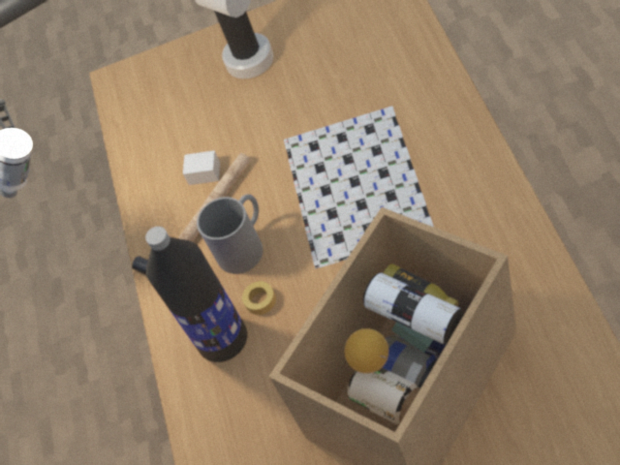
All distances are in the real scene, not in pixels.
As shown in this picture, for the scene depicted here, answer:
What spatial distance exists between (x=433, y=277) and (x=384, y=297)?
16.5 cm

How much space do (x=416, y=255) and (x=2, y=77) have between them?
2.19m

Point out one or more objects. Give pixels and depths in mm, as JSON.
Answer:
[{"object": "can", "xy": [412, 307], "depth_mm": 1338}]

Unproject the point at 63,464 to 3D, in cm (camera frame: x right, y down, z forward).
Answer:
(-60.1, 56.5, 240.3)

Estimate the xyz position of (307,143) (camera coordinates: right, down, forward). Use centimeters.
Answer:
(-0.4, -16.3, 181.3)

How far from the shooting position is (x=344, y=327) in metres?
1.44

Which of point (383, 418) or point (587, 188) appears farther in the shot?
point (587, 188)

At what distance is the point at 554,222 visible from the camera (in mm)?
2467

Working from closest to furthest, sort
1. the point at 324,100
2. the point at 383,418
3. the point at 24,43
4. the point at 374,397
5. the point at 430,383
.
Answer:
the point at 430,383, the point at 374,397, the point at 383,418, the point at 324,100, the point at 24,43

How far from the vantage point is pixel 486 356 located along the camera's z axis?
1.42 metres

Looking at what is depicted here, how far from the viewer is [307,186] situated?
1758mm

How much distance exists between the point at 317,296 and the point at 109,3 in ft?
6.68

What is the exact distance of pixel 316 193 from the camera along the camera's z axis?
174.5 centimetres

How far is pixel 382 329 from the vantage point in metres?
1.56

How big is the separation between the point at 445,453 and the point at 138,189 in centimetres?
78.0

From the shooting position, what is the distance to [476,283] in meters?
1.43

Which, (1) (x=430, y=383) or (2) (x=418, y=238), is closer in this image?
(1) (x=430, y=383)

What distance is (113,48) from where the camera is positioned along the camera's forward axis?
3.20 m
